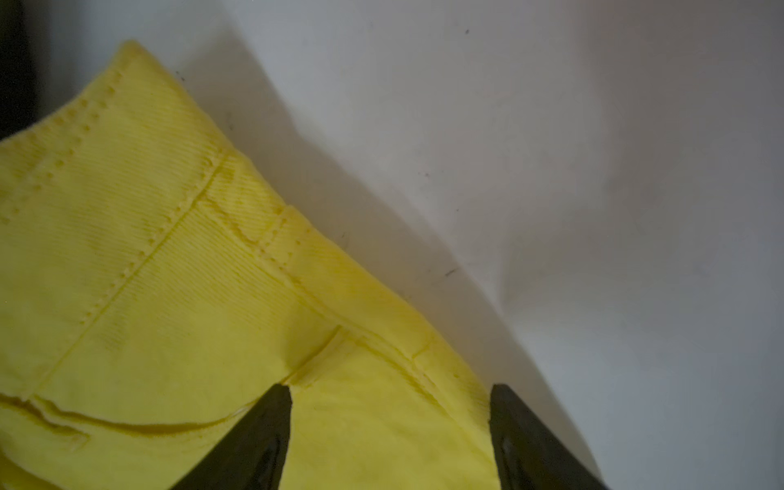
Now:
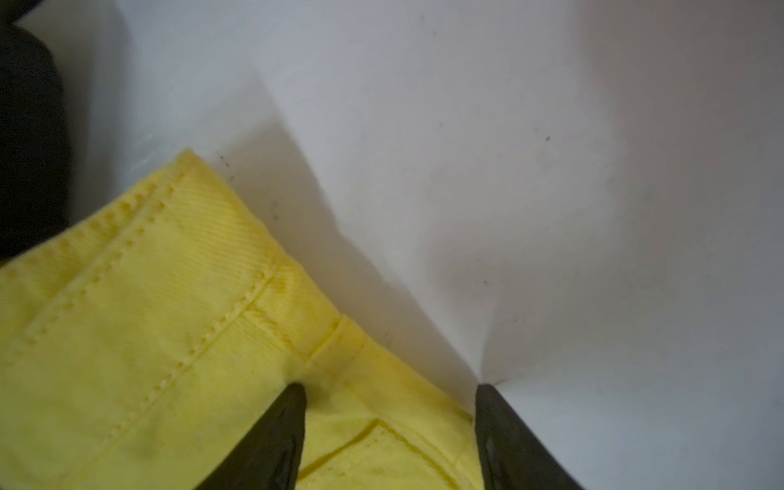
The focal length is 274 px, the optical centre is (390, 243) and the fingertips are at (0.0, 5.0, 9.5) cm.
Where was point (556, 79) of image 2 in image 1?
out of view
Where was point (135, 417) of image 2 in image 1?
[104, 304]
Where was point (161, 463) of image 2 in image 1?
[128, 355]
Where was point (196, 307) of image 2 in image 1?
[151, 192]
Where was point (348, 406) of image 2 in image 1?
[303, 303]
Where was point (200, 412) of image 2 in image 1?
[161, 304]
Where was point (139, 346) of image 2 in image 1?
[102, 230]
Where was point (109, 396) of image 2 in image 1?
[79, 280]
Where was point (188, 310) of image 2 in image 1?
[144, 195]
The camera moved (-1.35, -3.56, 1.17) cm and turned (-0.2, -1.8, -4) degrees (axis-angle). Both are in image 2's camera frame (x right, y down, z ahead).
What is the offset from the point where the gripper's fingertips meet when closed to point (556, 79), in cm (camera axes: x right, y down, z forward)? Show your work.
In image 1: out of view, so can't triangulate
Depth ≈ 7.7 cm
Right of the camera ≈ 4.7 cm
Down from the camera ≈ -4.3 cm
From the fingertips = (right, down, depth) - fingertips = (4.7, -4.3, 7.7) - (0.0, 5.0, 9.5) = (4.7, -9.3, -1.8) cm
Between the fingers? no
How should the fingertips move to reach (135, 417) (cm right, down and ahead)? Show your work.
In image 1: (104, 304)
Lens distortion: small
Without the rotation = (104, 304) rotated by (0.2, 1.8, 4) degrees = (118, 282)
Shift in y = 282 - 417 = -135 px
Pixels from centre = 282 - 243 = 39 px
Depth = (focal length · move down - pixels from centre · move ahead) / shift = (274 · (-3.56) - 39 · 1.17) / (-135) = (-975.44 - 45.63) / (-135) = -1021.07 / (-135) = 7.6 cm
Right of the camera ≈ -7.1 cm
Down from the camera ≈ 4.5 cm
From the fingertips = (right, down, depth) - fingertips = (-7.1, 4.5, 7.6) - (0.0, 5.0, 9.5) = (-7.1, -0.5, -1.9) cm
Between the fingers? no
